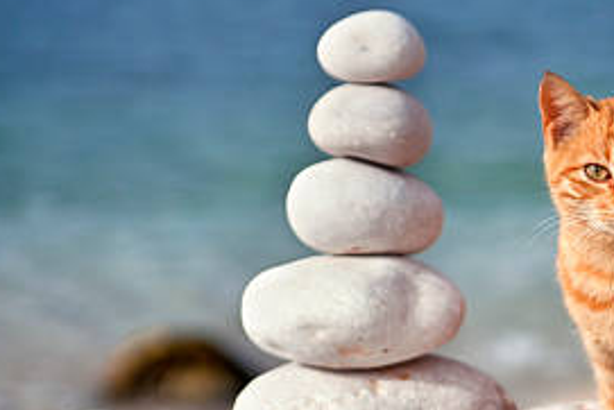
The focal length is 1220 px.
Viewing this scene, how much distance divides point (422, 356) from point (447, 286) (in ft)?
0.97

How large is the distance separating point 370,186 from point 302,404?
741 mm

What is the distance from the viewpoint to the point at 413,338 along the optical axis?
3966 mm

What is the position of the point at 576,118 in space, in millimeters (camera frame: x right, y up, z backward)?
(755, 243, -3387)

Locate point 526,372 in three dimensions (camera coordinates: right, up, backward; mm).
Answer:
(1314, -1004, -7210)

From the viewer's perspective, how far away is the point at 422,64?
4.08 metres

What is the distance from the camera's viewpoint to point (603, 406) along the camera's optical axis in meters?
3.73

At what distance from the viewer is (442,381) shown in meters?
4.03

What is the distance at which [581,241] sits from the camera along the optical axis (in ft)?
11.3

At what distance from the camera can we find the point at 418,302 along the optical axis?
3990 millimetres

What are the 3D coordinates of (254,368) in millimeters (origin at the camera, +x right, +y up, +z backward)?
(-318, -1005, -7578)

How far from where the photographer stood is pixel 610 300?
11.1 ft

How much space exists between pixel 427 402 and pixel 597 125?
1150 millimetres

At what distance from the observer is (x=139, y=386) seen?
732 cm

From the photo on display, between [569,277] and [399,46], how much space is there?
3.24 ft

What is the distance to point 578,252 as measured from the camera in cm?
345

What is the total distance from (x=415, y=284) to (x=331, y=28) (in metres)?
0.89
